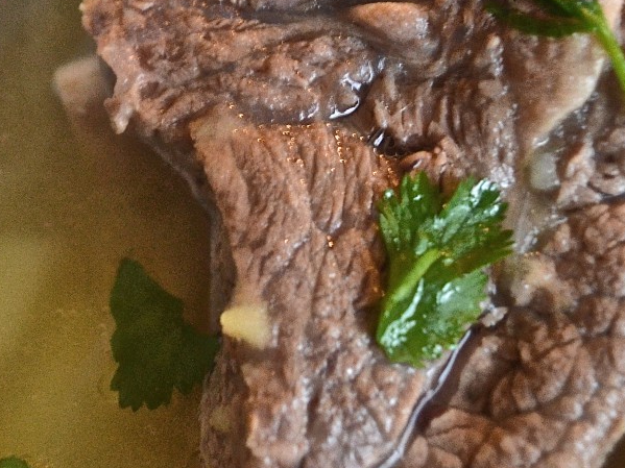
| the green herb garnish near (437, 264) distance from viewpoint | 183 mm |
| measured distance the spot at (536, 55) to the green herb garnish near (437, 264) | 32 mm |
| the spot at (610, 101) observed depth | 182 mm |
| the spot at (192, 422) observed depth | 203 mm |
| the spot at (244, 170) camera distance | 196 mm |
| distance camera to the spot at (536, 55) | 182 mm |
| d(the spot at (610, 101), the spot at (244, 170)) | 52 mm |
